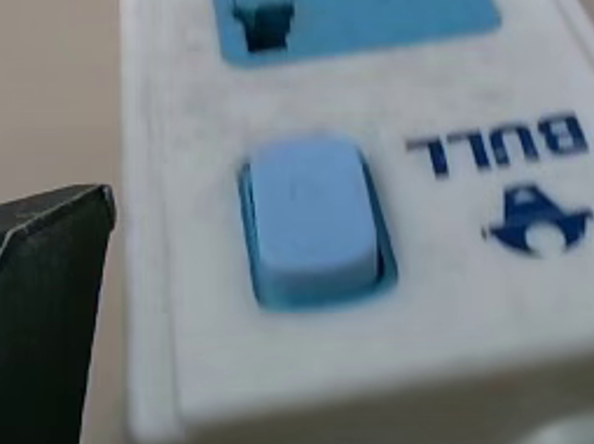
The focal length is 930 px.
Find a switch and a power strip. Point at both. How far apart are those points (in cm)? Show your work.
Switch: pixel (305, 185), depth ≈ 8.2 cm
Power strip: pixel (436, 283), depth ≈ 7.8 cm
Difference across the image ≈ 1.4 cm
Depth difference = 8.2 − 7.8 = 0.4 cm
Total distance = √(difference across the image² + depth difference²) = √(1.4² + 0.4²) = 1.5 cm
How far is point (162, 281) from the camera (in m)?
0.08
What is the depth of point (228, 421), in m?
0.07
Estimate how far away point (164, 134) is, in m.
0.09
